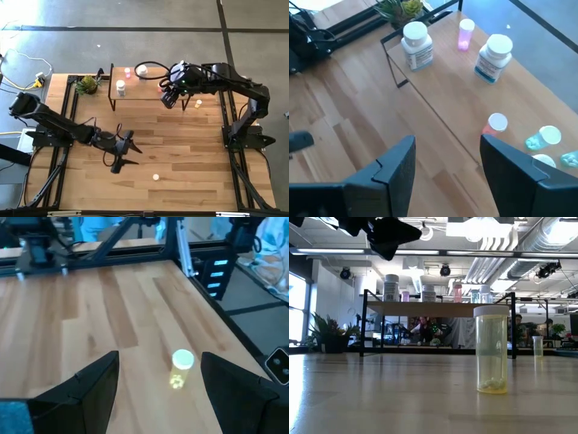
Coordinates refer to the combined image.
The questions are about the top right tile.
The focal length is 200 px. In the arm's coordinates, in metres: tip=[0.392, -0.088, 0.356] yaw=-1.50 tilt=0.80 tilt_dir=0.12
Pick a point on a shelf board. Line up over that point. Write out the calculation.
Shelf board: pixel (459, 90)
Going straight down, the gripper lands at: (444, 186)
Offset right in the picture ≈ 0.029 m
Offset up in the picture ≈ 0.157 m
Picture right, in the arm's axes = (cos(yaw), sin(yaw)) = (cos(-1.50), sin(-1.50)) = (0.071, -0.997)
Picture up, in the arm's axes = (-sin(yaw), cos(yaw)) = (0.997, 0.071)
Move = offset right × picture right + offset up × picture up = 0.029 × (0.071, -0.997) + 0.157 × (0.997, 0.071) = (0.159, -0.018) m
New position = tip + move = (0.392, -0.088) + (0.159, -0.018) = (0.551, -0.106) m
Distance to move = √(0.159² + (-0.018)²) = 0.160 m
Lined up already (within 0.02 m)? 0.160 ≥ 0.02, so no
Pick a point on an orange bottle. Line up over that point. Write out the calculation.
Orange bottle: pixel (495, 124)
Going straight down, the gripper lands at: (444, 186)
Offset right in the picture ≈ 0.072 m
Offset up in the picture ≈ 0.069 m
Picture right, in the arm's axes = (cos(yaw), sin(yaw)) = (cos(-1.50), sin(-1.50)) = (0.071, -0.997)
Picture up, in the arm's axes = (-sin(yaw), cos(yaw)) = (0.997, 0.071)
Move = offset right × picture right + offset up × picture up = 0.072 × (0.071, -0.997) + 0.069 × (0.997, 0.071) = (0.074, -0.067) m
New position = tip + move = (0.392, -0.088) + (0.074, -0.067) = (0.466, -0.155) m
Distance to move = √(0.074² + (-0.067)²) = 0.100 m
Lined up already (within 0.02 m)? 0.100 ≥ 0.02, so no
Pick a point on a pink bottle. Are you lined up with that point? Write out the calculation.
Pink bottle: pixel (465, 34)
Going straight down, the gripper lands at: (444, 186)
Offset right in the picture ≈ 0.043 m
Offset up in the picture ≈ 0.247 m
Picture right, in the arm's axes = (cos(yaw), sin(yaw)) = (cos(-1.50), sin(-1.50)) = (0.071, -0.997)
Picture up, in the arm's axes = (-sin(yaw), cos(yaw)) = (0.997, 0.071)
Move = offset right × picture right + offset up × picture up = 0.043 × (0.071, -0.997) + 0.247 × (0.997, 0.071) = (0.249, -0.025) m
New position = tip + move = (0.392, -0.088) + (0.249, -0.025) = (0.641, -0.113) m
Distance to move = √(0.249² + (-0.025)²) = 0.250 m
Lined up (within 0.02 m)? 0.250 ≥ 0.02, so no
